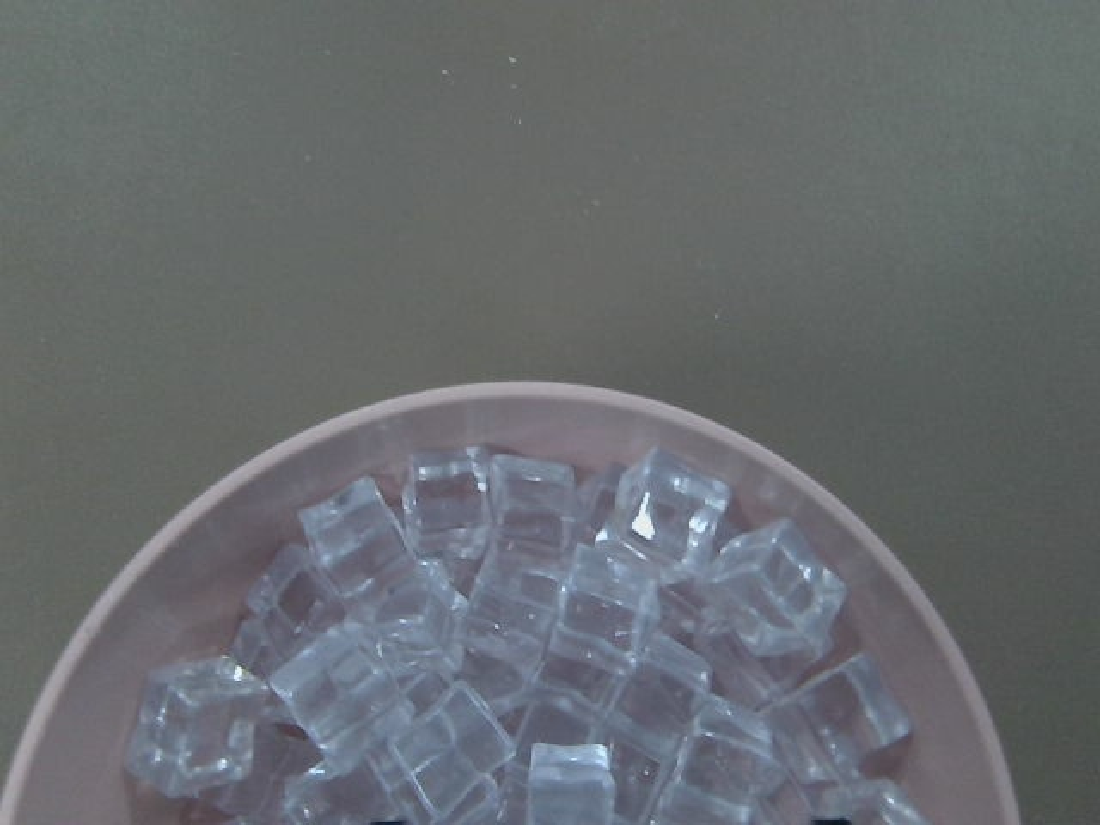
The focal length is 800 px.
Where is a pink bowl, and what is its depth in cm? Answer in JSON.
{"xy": [169, 609], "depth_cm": 17.5}
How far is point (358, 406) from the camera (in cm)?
26.8
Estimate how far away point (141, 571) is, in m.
0.16
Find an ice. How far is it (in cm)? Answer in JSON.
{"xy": [193, 738], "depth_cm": 17.8}
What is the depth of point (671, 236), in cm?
28.3
